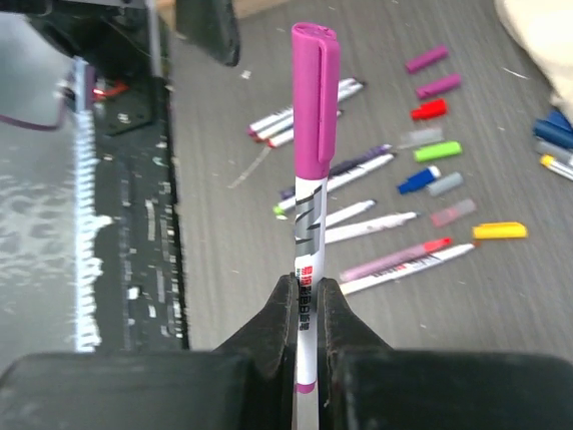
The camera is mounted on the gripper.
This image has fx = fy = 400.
Question: Measure the width of the magenta cap at (x=315, y=44) from the image.
Answer: 1.2 centimetres.

Question: For this image, determine the depth of the yellow cap at (x=508, y=229).
Answer: 33.8 centimetres.

Question: longest dimension the magenta cap at (x=315, y=44)
Answer: 4.2 centimetres.

Question: Of the magenta cap at (x=315, y=44) and the white pen at (x=342, y=234), which sits deeper in the scene?
Answer: The white pen.

